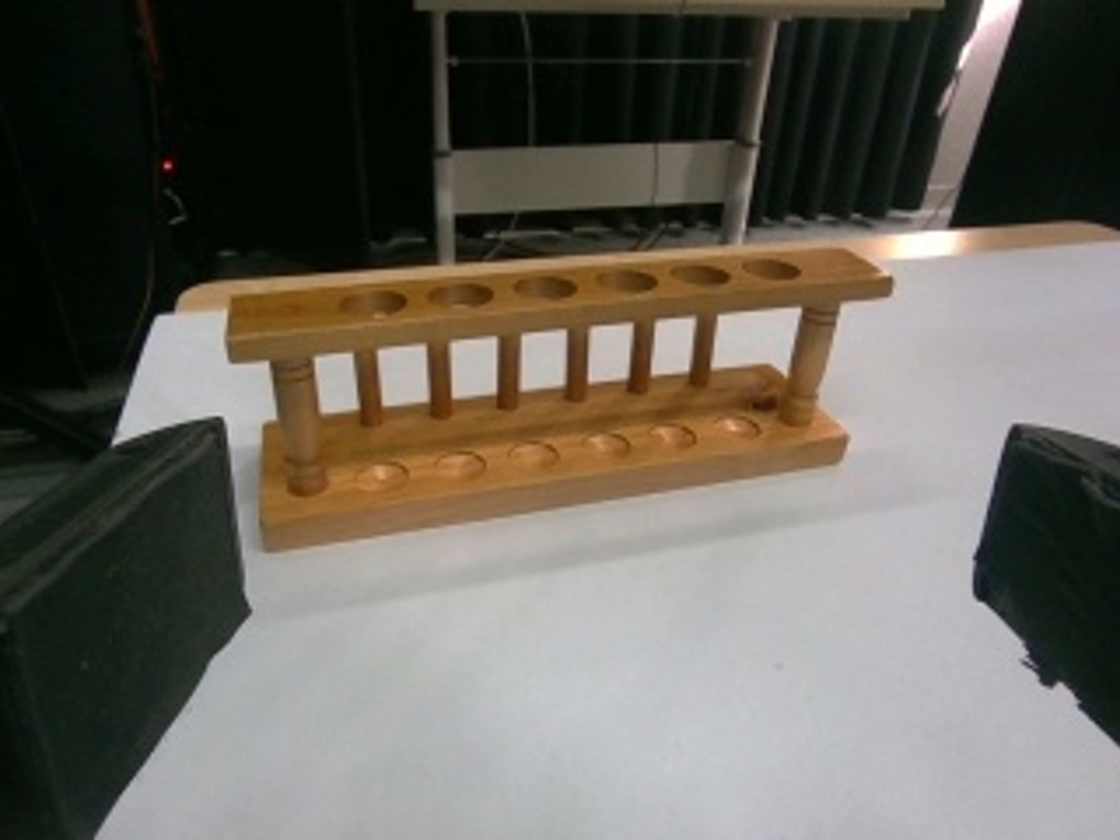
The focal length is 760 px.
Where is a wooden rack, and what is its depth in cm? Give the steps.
Pixel: (379, 467)
Endpoints: (275, 420), (828, 355)
Apparent span = sqrt((828 - 275)^2 + (420 - 355)^2) = 557 px
Physical span ≈ 21.7 cm
Depth = focal length * physical span / apparent span = 760 * 21.7 / 557 = 29.6 cm
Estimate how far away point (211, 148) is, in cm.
188.5
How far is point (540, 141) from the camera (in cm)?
209.4
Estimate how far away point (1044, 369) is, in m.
0.41
